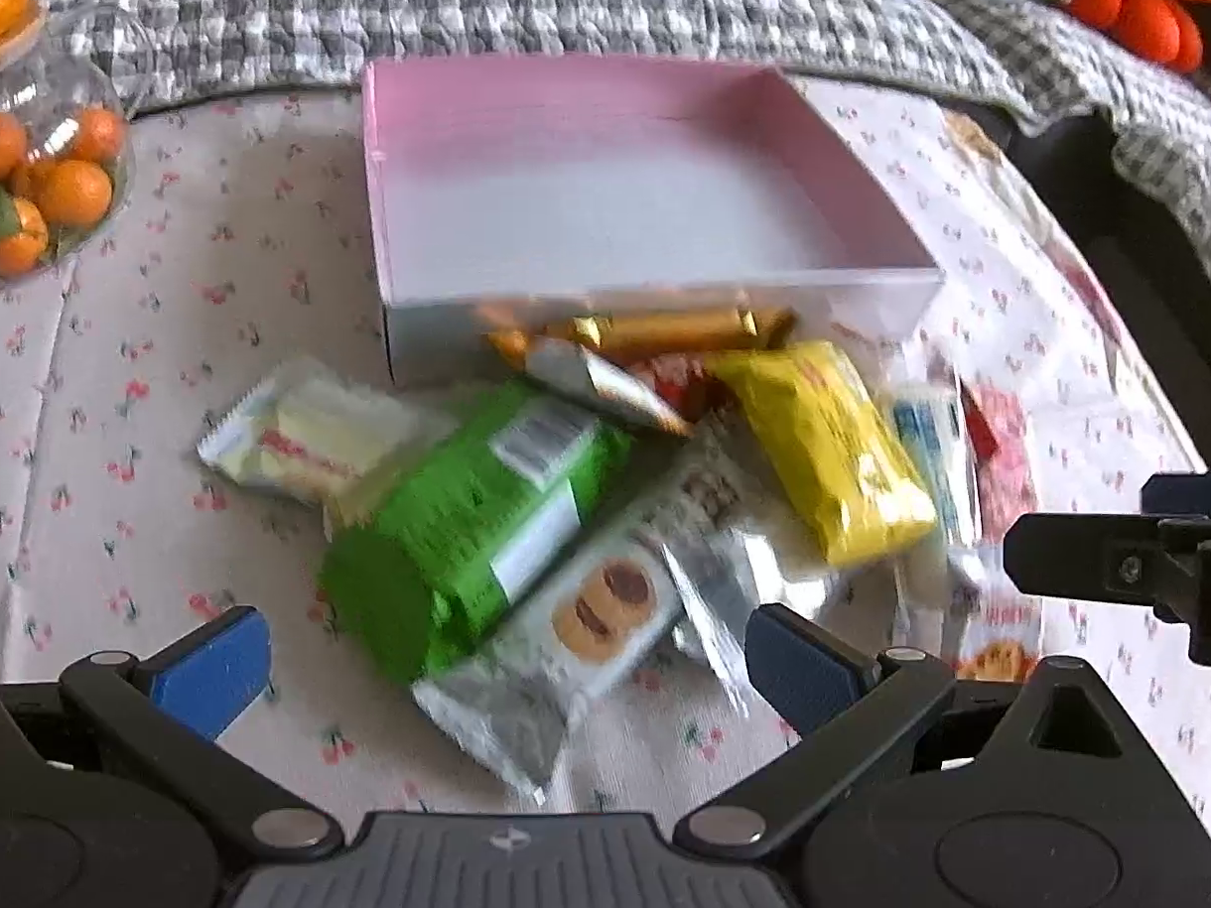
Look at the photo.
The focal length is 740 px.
Tell me how long the green packet near column 471, row 528 is, end to end.
[1] 187 mm [2] 57 mm [3] 103 mm [4] 31 mm
Answer:
3
How wide do my fingers need to spread to hold the green packet near column 471, row 528?
[1] 118 mm [2] 78 mm [3] 51 mm
Answer:
3
What's the z-distance of the green packet near column 471, row 528 from the camera?
[1] 215 mm [2] 122 mm
Answer:
1
how far away is the yellow packet near column 847, row 474 from the camera in this shot
[1] 798 mm [2] 511 mm [3] 328 mm [4] 210 mm
Answer:
4
